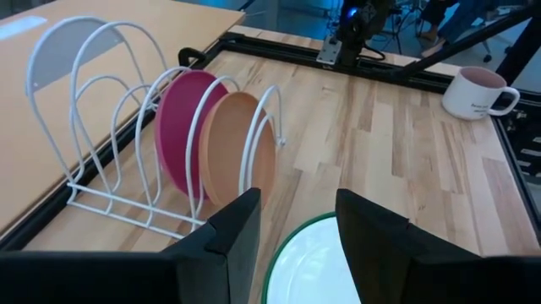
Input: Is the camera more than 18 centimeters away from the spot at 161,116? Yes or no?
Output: yes
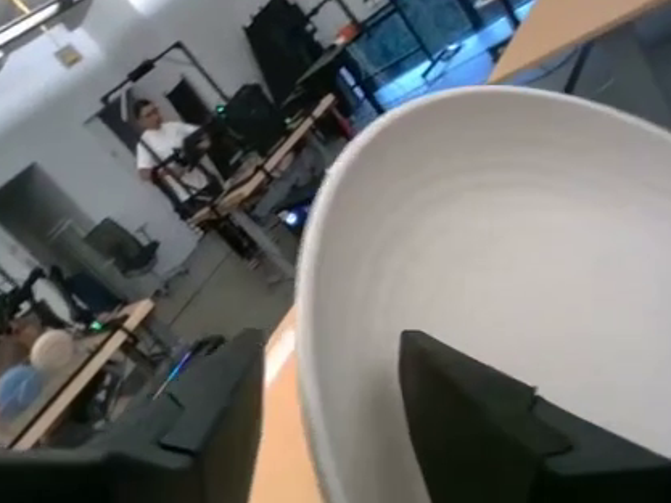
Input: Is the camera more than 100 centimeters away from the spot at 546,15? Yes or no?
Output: yes
